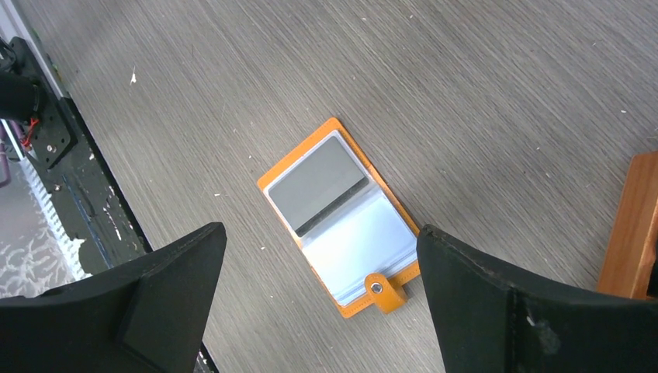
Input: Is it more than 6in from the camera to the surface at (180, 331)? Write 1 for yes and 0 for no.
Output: 0
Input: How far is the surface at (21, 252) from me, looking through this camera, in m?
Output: 0.483
